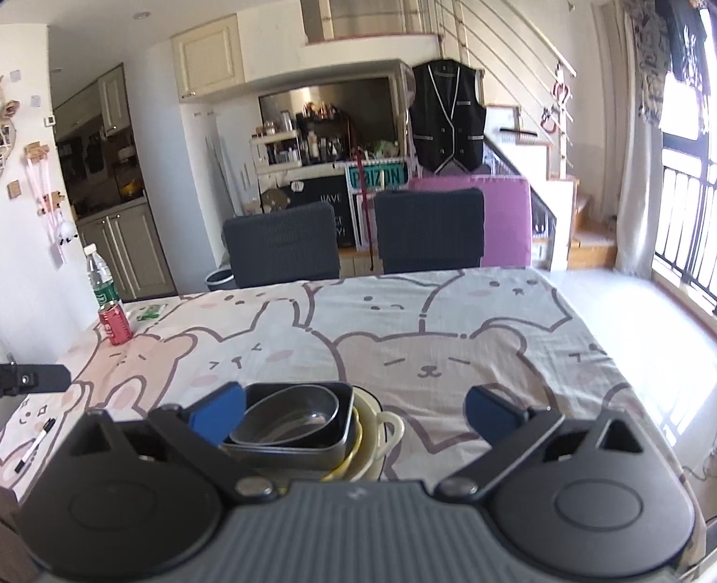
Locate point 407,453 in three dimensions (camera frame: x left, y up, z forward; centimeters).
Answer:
(-5.7, -18.5, 36.0)

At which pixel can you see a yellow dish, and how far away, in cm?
(345,462), 29.0 cm

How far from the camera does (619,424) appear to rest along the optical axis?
0.064 meters

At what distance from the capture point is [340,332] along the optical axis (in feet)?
1.965

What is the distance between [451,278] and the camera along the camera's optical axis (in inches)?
28.44

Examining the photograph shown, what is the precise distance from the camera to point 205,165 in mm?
2157

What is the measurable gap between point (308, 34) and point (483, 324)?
199.1 centimetres

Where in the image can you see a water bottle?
(100, 276)

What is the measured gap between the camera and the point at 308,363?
532 millimetres

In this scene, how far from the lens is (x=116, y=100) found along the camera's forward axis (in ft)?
5.680

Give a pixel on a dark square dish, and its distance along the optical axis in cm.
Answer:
(287, 450), 27.0 cm

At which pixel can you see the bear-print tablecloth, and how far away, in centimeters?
(449,346), 52.6 centimeters

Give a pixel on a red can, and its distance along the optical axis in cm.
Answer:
[116, 325], 63.1 cm

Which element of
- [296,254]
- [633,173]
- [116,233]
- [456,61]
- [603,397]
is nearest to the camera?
[603,397]

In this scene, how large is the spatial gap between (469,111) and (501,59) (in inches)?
18.06

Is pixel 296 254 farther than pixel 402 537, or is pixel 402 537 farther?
pixel 296 254

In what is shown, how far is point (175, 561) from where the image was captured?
0.032 m

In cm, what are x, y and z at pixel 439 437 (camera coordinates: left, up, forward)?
(-9.7, -17.2, 37.3)

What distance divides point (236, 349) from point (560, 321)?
58.8 cm

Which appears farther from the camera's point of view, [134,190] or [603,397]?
[134,190]

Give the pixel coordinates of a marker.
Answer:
(35,445)

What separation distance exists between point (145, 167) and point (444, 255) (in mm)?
2112

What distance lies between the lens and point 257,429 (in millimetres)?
320
